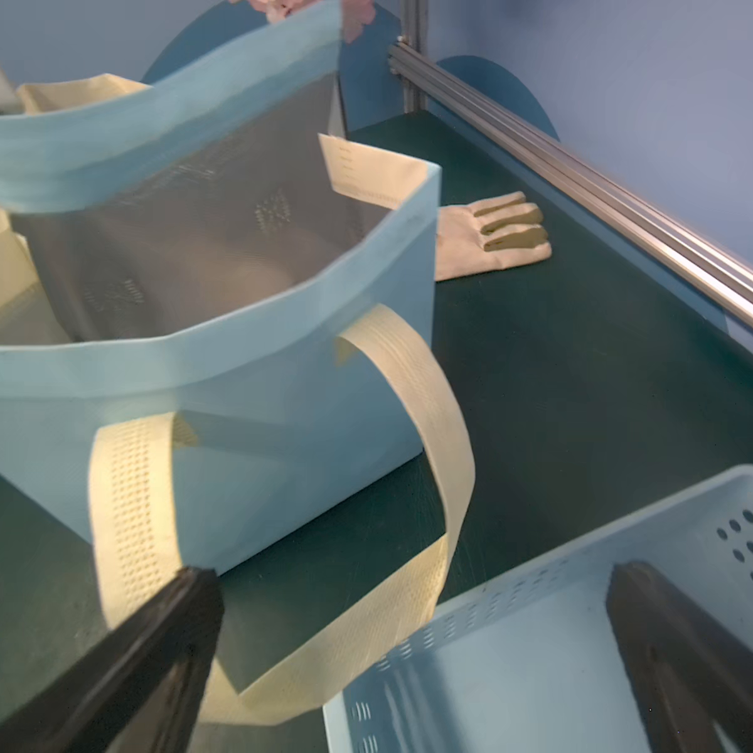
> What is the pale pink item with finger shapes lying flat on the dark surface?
A glove
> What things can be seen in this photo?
There is a blue bag with cream handles, a light blue plastic basket, a glove, a metal rail, some pink flowers and two dark gripper fingers on or around a dark green surface.
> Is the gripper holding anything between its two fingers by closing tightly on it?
No, the two fingers are wide apart and not clamped on anything.
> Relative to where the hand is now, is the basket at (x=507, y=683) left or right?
Confirmed: right.
